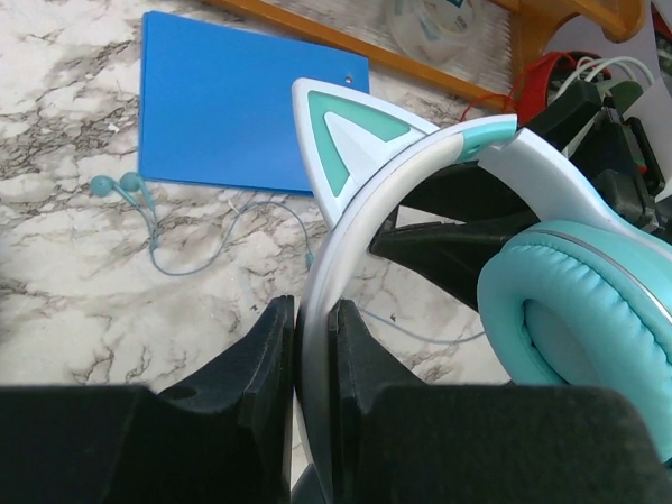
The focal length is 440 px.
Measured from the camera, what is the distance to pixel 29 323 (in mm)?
320

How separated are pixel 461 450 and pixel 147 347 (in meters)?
0.37

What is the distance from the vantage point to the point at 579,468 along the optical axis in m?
0.03

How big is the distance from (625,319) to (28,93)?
16.52 inches

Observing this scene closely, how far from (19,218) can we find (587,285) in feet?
1.22

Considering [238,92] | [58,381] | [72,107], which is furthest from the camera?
[238,92]

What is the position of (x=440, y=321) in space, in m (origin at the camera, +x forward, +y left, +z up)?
(0.501, -0.119, -0.079)

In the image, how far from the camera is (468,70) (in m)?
0.59

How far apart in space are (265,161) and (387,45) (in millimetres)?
235

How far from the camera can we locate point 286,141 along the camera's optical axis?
0.43 metres

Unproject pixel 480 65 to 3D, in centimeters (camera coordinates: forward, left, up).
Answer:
(60.9, -20.1, 25.9)

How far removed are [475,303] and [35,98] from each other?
0.37m

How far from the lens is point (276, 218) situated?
1.401 feet

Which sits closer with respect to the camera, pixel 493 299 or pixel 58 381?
pixel 493 299

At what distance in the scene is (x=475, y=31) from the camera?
52.3 centimetres

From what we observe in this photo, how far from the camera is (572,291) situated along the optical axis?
139mm

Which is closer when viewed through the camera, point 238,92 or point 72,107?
point 72,107

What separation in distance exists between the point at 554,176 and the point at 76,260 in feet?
1.11

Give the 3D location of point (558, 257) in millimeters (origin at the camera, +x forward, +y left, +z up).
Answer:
(146, -74, -2)

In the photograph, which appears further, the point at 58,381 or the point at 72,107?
the point at 72,107

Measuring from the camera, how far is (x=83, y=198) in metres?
0.35

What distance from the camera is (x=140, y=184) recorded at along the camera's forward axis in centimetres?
36.0

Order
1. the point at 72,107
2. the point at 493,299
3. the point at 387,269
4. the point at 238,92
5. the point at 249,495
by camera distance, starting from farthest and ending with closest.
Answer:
the point at 387,269
the point at 238,92
the point at 72,107
the point at 493,299
the point at 249,495
